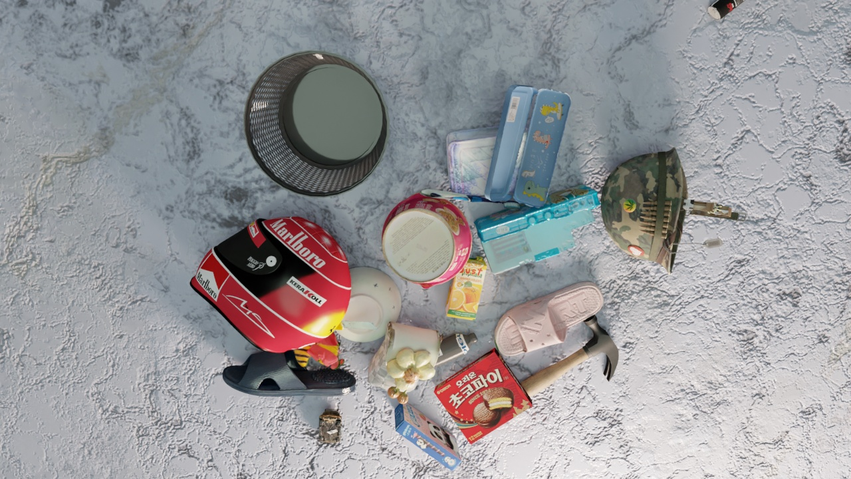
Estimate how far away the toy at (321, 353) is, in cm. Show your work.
Edges: (296, 363), (339, 344)
Physical span ≈ 9.2 cm
Span in the image = √((339 - 296)² + (363 - 344)²) = 47 px
Focal length ≈ 610 px
Distance = focal length · physical span / span in the image = 610 · 9.2 / 47 = 119.4 cm
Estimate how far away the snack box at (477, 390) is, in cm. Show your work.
Edges: (451, 417), (515, 375)
Physical span ≈ 15.6 cm
Span in the image = √((515 - 451)² + (417 - 375)²) = 77 px
Distance = focal length · physical span / span in the image = 610 · 15.6 / 77 = 123.6 cm
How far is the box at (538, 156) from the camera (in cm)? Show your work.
Edges: (541, 89), (515, 201)
Physical span ≈ 20.3 cm
Span in the image = √((541 - 515)² + (201 - 89)²) = 115 px
Distance = focal length · physical span / span in the image = 610 · 20.3 / 115 = 107.7 cm
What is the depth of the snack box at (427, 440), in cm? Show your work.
Edges: (394, 412), (461, 460)
Physical span ≈ 17.0 cm
Span in the image = √((461 - 394)² + (460 - 412)²) = 82 px
Distance = focal length · physical span / span in the image = 610 · 17.0 / 82 = 126.5 cm
